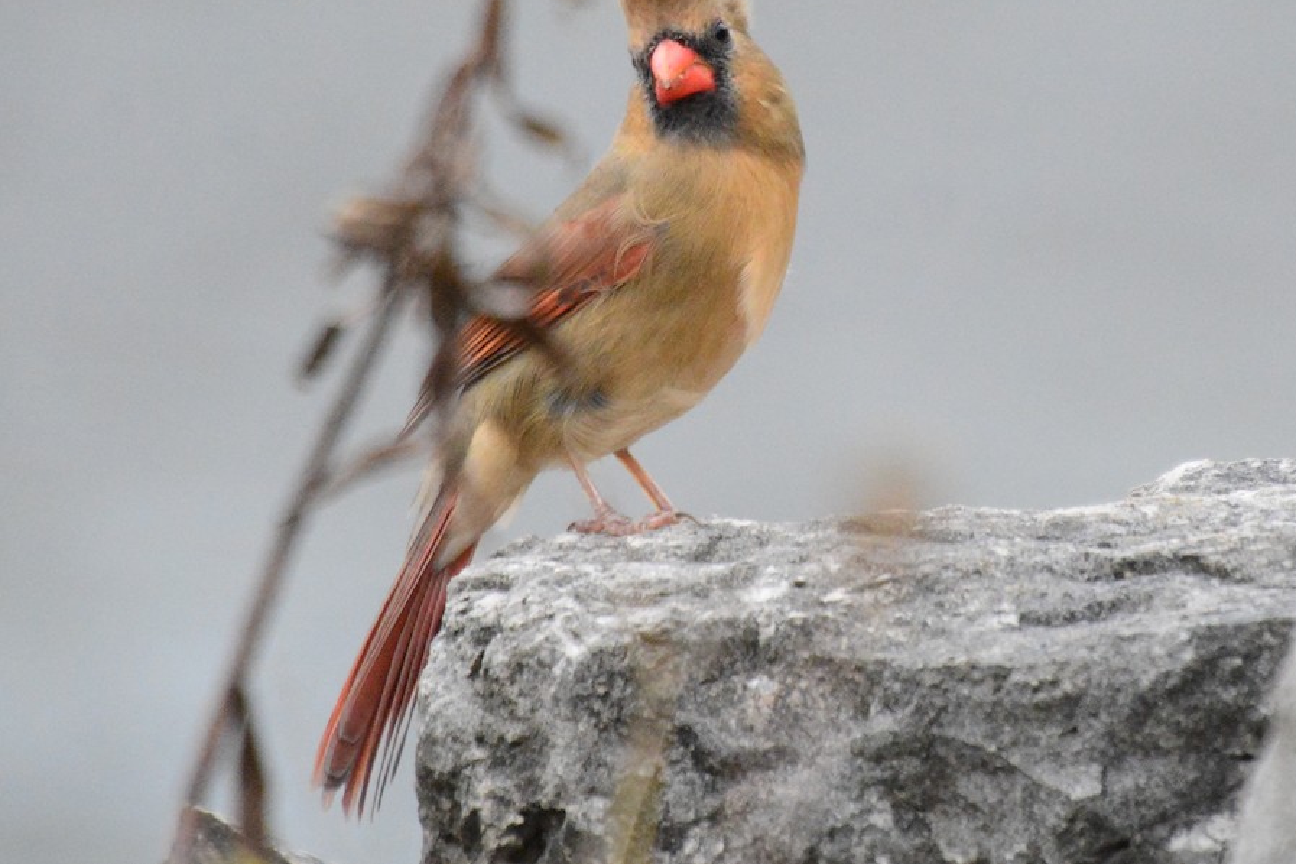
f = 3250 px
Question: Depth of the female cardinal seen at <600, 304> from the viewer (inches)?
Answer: 28.4

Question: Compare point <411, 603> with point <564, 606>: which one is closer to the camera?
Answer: point <564, 606>

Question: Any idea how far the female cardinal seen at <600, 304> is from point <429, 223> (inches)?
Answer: 14.7

